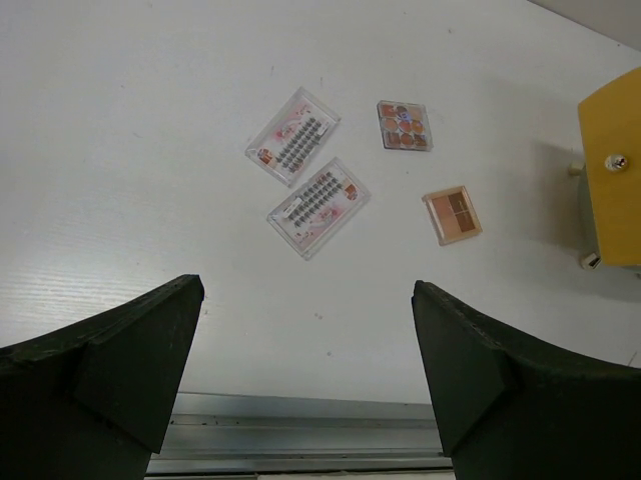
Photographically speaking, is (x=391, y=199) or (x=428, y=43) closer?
(x=391, y=199)

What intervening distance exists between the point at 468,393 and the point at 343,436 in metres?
0.350

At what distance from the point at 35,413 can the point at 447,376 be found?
0.094 m

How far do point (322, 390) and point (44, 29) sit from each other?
0.466m

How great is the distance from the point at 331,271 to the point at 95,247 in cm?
23.4

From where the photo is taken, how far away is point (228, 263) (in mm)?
400

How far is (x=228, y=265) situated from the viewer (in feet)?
1.312

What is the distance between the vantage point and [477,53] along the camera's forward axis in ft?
2.031

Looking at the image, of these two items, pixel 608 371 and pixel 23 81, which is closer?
pixel 608 371

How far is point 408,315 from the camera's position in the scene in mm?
455

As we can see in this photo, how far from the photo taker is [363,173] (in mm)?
484

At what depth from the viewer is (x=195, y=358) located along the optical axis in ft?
1.207

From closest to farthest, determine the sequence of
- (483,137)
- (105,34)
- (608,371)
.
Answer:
(608,371), (105,34), (483,137)

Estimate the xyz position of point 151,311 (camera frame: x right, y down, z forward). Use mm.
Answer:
(-47, 19, 108)

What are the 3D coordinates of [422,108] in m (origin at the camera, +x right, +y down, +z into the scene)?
(0.142, -0.189, 0.546)

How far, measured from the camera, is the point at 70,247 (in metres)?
0.356

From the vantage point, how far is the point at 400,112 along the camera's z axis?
20.88 inches
